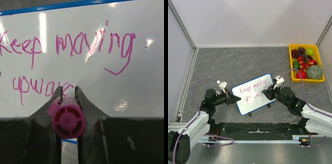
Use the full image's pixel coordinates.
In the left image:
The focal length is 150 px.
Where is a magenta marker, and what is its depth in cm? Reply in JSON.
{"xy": [66, 120], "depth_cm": 7.1}
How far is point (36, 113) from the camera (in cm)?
8.5
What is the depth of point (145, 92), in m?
0.175
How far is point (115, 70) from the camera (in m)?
0.181
